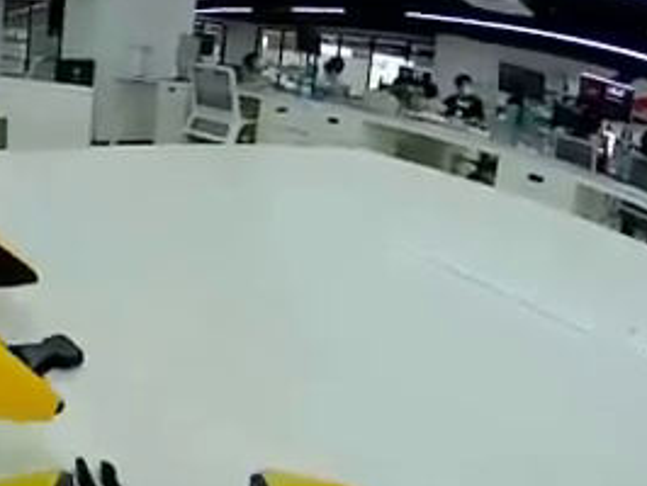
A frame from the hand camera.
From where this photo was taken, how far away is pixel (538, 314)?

Somewhere near 35.0 cm.

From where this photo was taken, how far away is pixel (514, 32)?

Somewhere near 524.8 cm.

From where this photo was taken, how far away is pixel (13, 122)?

Somewhere near 170.5 cm.

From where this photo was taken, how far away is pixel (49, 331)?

Somewhere near 20.4 cm.

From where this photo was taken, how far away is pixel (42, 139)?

Somewhere near 181.5 cm.

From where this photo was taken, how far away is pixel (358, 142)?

Somewhere near 289.2 cm.

